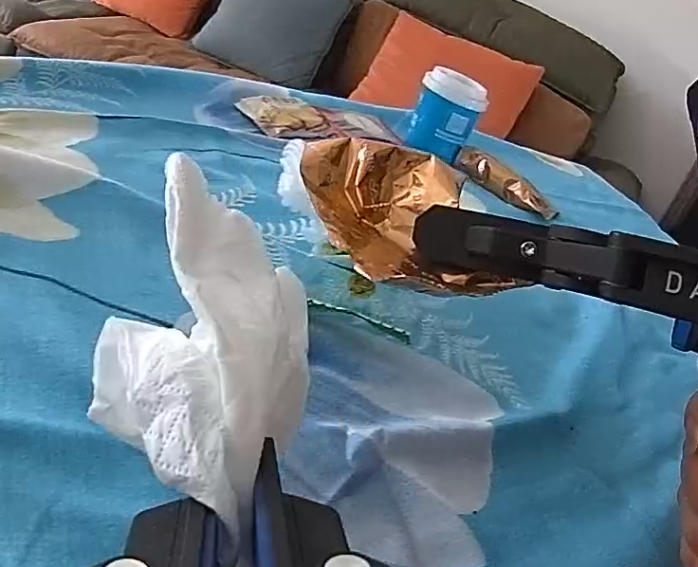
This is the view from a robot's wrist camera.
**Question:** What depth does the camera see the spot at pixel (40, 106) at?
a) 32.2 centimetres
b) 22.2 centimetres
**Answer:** a

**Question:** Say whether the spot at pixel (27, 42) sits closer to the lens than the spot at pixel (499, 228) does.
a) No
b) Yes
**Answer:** a

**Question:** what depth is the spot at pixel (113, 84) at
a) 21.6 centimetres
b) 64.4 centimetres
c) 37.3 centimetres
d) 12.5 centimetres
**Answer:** c

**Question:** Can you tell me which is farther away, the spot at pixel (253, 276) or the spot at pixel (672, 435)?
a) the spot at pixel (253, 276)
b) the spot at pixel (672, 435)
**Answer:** b

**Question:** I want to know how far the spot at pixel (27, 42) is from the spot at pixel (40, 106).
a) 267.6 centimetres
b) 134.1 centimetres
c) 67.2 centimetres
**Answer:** b

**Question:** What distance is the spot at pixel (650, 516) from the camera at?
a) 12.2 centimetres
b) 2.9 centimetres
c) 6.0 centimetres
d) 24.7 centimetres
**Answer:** d

